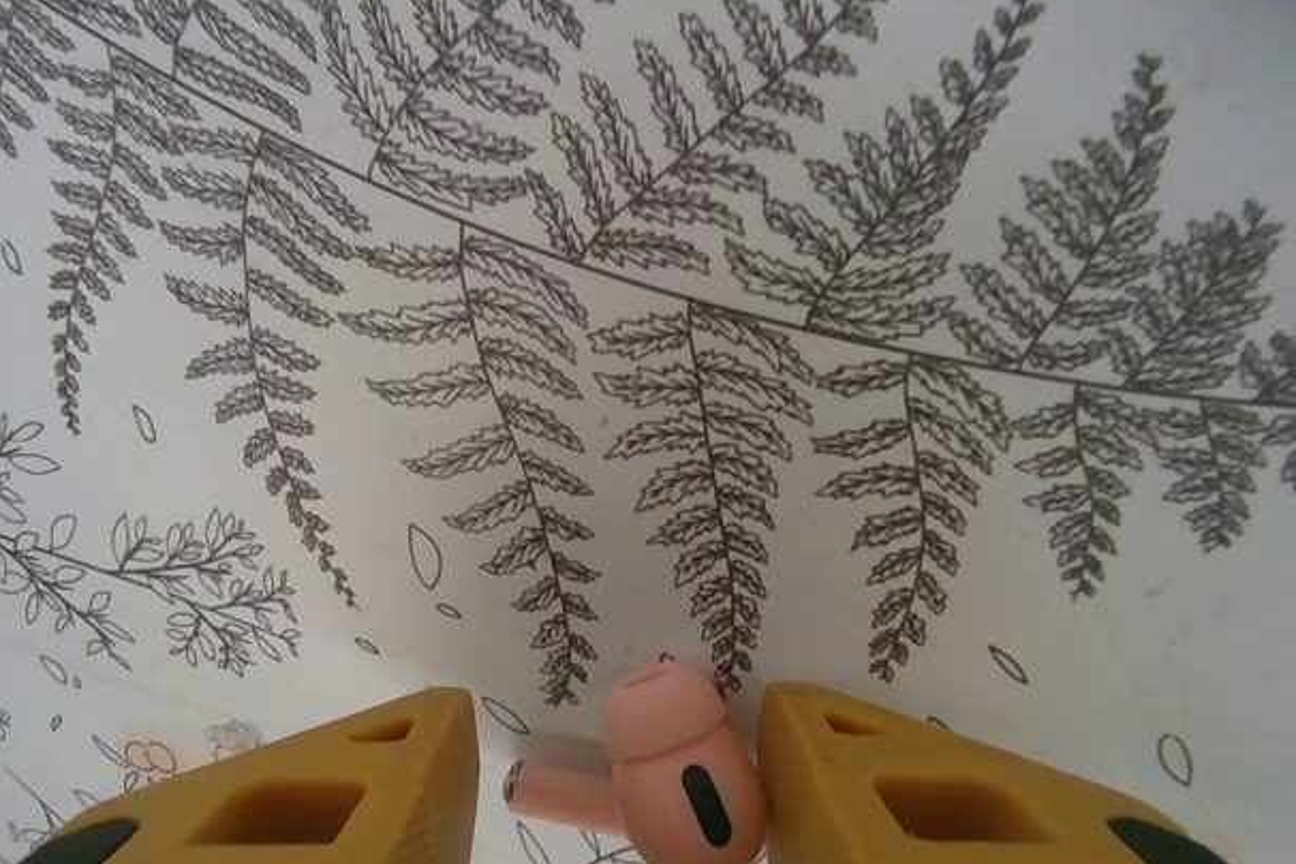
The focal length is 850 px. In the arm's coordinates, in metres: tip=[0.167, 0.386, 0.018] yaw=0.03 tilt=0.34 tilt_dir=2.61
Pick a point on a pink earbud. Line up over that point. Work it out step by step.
Pink earbud: at (685, 796)
Spot straight below the gripper: (619, 728)
Gap right in the image ≈ 0.008 m
Gap up in the image ≈ -0.003 m
Image right, in the arm's axes = (cos(yaw), sin(yaw)) = (cos(0.03), sin(0.03)) = (1.000, 0.030)
Image up, in the arm's axes = (-sin(yaw), cos(yaw)) = (-0.030, 1.000)
Move = gap right * image right + gap up * image up = 0.008 * (1.000, 0.030) + (-0.003) * (-0.030, 1.000) = (0.008, -0.003) m
Goal = tip + move = (0.167, 0.386) + (0.008, -0.003) = (0.175, 0.383) m
Distance to move = sqrt(0.008^2 + (-0.003)^2) = 0.009 m
Lined up to begin with (within 0.02 m)? 0.009 < 0.02, so yes
